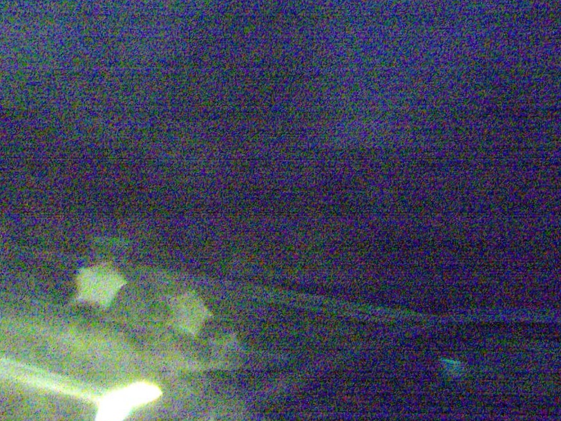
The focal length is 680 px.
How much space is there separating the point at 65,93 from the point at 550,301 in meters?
19.3

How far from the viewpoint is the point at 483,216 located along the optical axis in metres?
18.9

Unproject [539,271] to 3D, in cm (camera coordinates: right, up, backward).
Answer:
(639, -146, -1689)

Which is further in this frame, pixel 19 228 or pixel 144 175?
pixel 19 228

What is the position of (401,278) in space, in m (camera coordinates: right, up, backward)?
(3.20, -1.74, -18.11)

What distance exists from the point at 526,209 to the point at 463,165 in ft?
7.13

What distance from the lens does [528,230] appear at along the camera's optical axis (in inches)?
728

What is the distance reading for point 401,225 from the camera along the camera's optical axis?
20743 millimetres

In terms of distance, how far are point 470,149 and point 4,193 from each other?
1974cm

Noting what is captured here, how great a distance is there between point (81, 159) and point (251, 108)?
6.46 metres

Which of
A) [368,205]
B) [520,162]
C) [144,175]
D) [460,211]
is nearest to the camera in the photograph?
[520,162]

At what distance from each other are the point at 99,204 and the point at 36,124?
599cm

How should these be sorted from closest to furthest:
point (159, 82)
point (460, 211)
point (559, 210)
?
point (559, 210), point (460, 211), point (159, 82)

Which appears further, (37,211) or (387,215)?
(37,211)

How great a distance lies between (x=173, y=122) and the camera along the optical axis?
22471 mm

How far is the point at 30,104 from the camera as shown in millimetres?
27532

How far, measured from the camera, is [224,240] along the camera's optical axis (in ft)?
69.7

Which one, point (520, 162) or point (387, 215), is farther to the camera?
point (387, 215)

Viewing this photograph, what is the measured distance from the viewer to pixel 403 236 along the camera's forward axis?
820 inches

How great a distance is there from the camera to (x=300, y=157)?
79.8 ft

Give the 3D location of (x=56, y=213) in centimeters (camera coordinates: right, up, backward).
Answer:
(-775, -12, -2348)

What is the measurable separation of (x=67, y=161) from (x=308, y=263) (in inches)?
435

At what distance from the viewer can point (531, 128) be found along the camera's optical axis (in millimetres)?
18572
